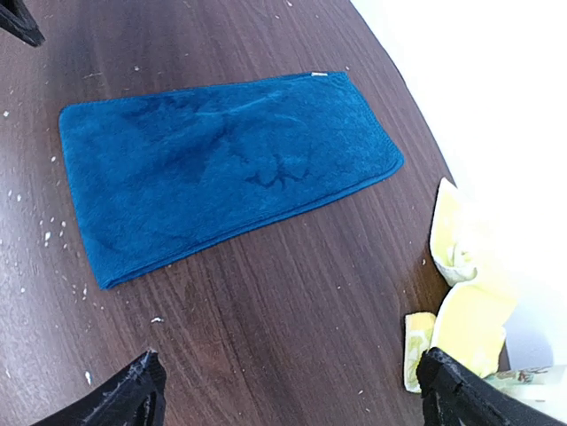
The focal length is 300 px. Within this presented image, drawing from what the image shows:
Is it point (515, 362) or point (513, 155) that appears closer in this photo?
point (513, 155)

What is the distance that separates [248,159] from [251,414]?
213mm

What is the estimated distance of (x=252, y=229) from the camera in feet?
0.804

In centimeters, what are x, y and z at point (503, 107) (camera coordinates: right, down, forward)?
(30.8, -14.7, 33.5)

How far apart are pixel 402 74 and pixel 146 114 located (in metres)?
0.423

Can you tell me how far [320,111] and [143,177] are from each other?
0.200 m

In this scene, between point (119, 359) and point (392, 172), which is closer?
point (119, 359)

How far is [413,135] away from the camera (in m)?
0.409

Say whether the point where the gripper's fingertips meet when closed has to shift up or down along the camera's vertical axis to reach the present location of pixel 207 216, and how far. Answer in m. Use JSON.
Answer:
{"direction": "up", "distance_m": 0.051}

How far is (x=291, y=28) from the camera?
1.186 feet

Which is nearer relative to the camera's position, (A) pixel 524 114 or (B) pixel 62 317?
(B) pixel 62 317

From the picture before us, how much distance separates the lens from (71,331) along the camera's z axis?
0.520 feet

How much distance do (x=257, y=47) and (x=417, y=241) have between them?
0.301 meters

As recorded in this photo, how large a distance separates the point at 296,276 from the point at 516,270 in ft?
1.210

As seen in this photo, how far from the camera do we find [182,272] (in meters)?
0.210

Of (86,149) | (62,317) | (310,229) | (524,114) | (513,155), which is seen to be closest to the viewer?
(62,317)

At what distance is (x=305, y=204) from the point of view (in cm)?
27.4

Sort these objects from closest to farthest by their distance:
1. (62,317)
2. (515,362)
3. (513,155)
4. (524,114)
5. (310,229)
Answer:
(62,317) → (310,229) → (524,114) → (513,155) → (515,362)

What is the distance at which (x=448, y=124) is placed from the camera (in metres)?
0.417

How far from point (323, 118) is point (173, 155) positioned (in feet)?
0.556

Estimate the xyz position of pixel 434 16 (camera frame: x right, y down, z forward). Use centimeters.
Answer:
(23.6, -31.2, 37.3)

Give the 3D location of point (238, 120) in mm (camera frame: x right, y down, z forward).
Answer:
(-45, -83, 263)

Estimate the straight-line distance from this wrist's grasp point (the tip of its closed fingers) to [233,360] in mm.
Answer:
135

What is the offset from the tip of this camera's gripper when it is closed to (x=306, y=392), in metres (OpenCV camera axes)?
(0.014, 0.099, 0.130)

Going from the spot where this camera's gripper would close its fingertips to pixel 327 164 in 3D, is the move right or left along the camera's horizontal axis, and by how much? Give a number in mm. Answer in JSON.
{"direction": "right", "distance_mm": 38}

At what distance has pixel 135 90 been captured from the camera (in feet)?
0.766

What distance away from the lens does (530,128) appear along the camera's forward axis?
311 millimetres
